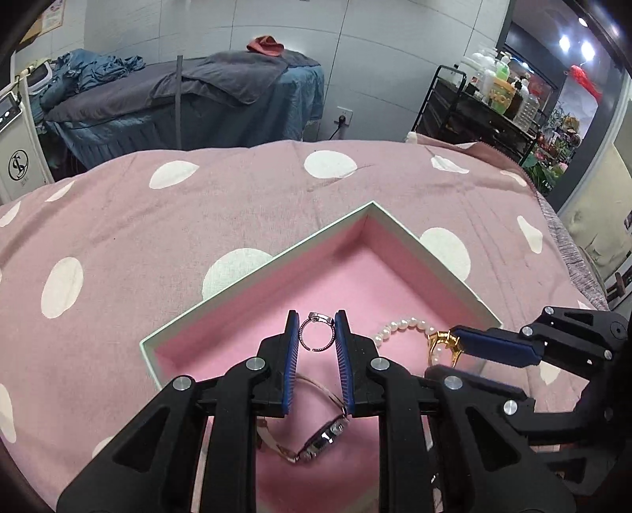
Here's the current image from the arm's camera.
Input: Which has the larger depth value, pixel column 163, row 97 or the watch @ column 324, row 438?
Output: Pixel column 163, row 97.
Input: what is distance of pixel column 247, row 146 to the camera
Use mm. No need to be exact.
Output: 709 mm.
Input: Pixel column 196, row 352 vs pixel column 446, row 169: is the first one nearer the camera? Reply YES or NO.
Output: YES.
Input: Please identify which of pixel column 269, row 408 and pixel column 441, row 108 is nearest the camera.
Output: Pixel column 269, row 408.
Input: How far does pixel column 196, row 352 sit from the watch @ column 324, row 438, in mm? No need to be exact.
Output: 105 mm.
